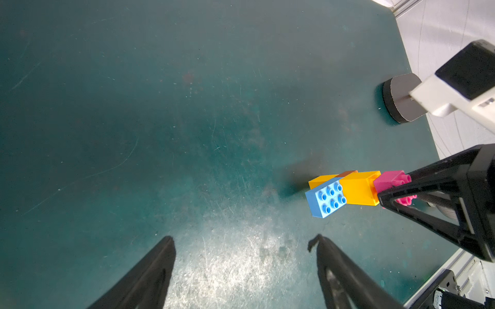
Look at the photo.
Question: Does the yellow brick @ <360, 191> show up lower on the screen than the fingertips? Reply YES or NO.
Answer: NO

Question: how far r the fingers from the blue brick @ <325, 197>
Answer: roughly 157 mm

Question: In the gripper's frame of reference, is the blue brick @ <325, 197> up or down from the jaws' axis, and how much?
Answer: 59 mm down

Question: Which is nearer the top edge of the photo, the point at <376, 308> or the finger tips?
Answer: the finger tips

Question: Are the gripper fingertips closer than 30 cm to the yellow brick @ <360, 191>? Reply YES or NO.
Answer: YES

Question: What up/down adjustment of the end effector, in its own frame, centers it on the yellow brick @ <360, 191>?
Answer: 49 mm down

